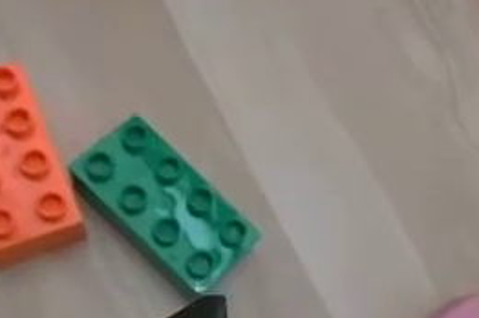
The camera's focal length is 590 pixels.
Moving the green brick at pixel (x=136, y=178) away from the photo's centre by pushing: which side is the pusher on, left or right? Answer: Right.
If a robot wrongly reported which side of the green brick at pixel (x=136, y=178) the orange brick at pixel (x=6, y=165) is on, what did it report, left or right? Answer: Right.
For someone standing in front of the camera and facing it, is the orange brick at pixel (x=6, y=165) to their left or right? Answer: Right.
